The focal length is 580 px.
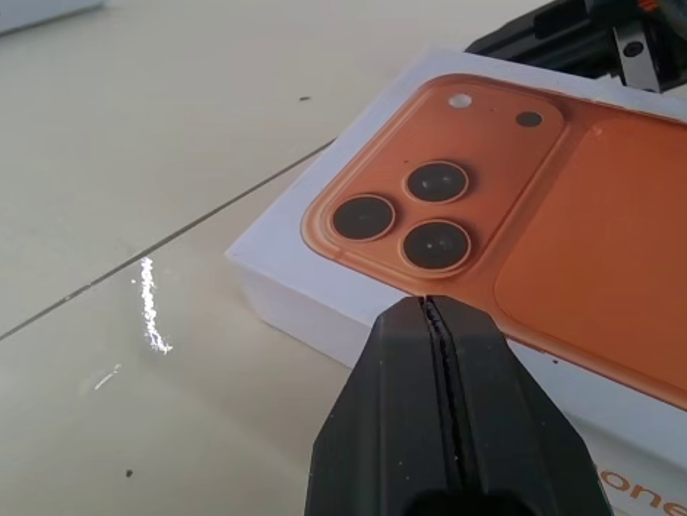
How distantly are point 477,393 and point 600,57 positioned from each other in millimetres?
173

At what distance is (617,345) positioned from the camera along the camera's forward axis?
0.349 ft

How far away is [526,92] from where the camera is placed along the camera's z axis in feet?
0.56

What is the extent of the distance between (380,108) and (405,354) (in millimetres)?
122

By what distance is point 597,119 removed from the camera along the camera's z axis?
156 millimetres

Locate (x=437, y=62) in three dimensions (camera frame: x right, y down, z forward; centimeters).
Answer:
(3.1, -6.5, 19.1)

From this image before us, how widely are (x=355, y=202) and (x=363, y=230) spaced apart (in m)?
0.01

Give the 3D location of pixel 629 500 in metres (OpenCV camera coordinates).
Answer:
(0.053, 0.045, 0.104)

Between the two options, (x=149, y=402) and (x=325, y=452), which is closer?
(x=325, y=452)

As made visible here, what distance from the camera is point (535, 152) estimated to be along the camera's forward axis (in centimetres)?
15.1

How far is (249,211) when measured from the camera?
199mm

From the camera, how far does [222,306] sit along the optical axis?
160mm

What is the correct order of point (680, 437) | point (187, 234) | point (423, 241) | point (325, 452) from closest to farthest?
point (325, 452), point (680, 437), point (423, 241), point (187, 234)

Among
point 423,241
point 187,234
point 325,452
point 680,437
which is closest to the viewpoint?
point 325,452

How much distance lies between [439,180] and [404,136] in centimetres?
2.5

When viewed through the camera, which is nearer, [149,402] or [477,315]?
[477,315]

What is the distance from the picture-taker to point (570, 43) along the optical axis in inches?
7.85

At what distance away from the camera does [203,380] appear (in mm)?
139

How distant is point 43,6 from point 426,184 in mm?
360

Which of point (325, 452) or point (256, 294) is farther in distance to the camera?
point (256, 294)

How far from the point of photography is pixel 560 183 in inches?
5.52

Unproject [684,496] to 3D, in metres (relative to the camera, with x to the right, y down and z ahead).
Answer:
(0.058, 0.041, 0.095)

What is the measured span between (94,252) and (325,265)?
0.09 m
